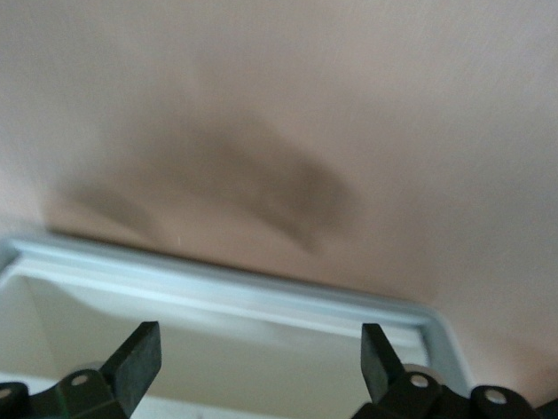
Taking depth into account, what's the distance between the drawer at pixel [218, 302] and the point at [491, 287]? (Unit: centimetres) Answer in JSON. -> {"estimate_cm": 16.7}
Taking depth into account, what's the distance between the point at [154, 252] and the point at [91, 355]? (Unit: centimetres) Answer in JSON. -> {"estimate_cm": 9.8}
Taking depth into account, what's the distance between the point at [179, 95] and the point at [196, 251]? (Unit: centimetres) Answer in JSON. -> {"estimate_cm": 9.8}
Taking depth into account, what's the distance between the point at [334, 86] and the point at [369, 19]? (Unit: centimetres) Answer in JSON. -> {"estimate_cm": 2.9}
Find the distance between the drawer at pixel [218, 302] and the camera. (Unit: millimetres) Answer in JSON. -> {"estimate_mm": 207}
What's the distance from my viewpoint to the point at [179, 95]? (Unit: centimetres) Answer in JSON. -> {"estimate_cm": 16.3}
